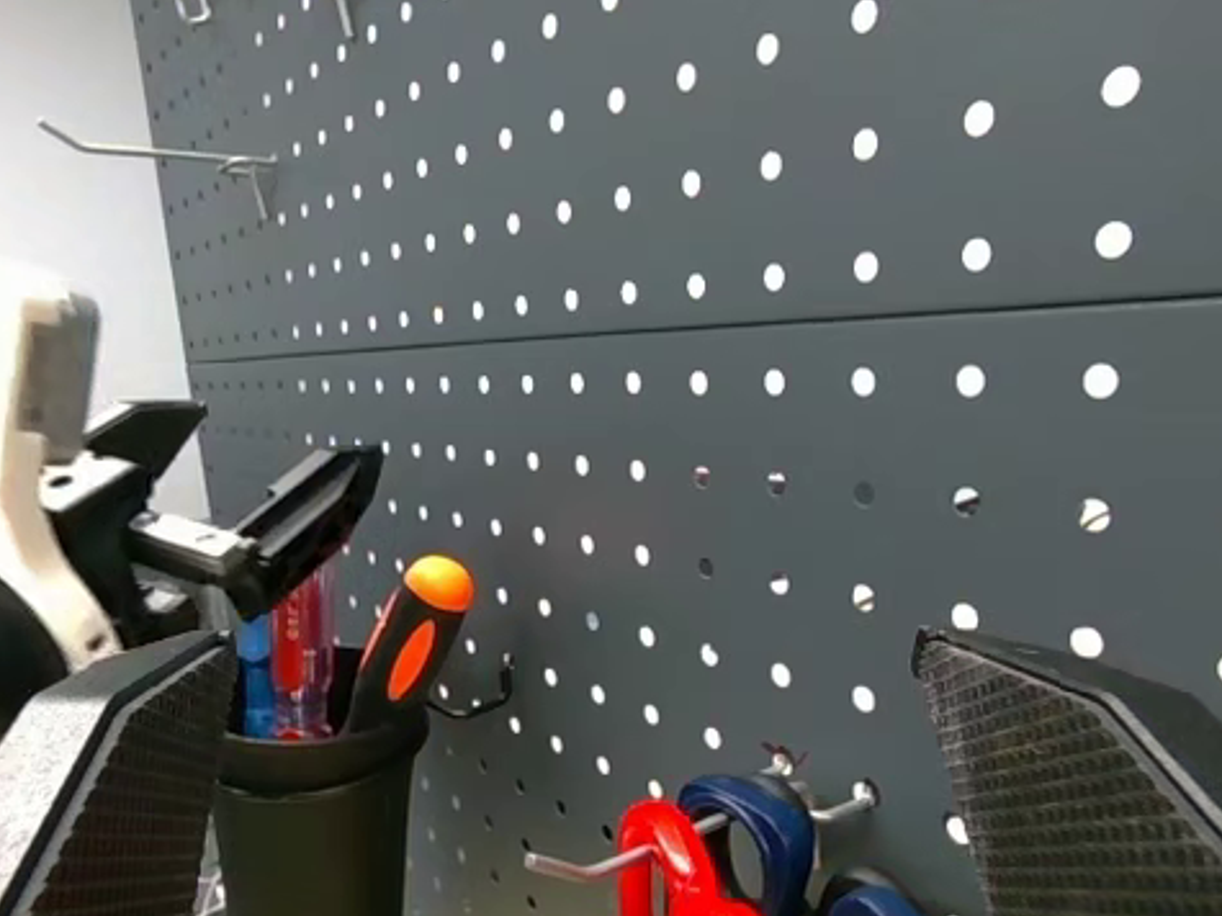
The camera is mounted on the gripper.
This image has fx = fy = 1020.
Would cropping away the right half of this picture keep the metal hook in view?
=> no
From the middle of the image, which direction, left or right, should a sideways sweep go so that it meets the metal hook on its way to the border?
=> right
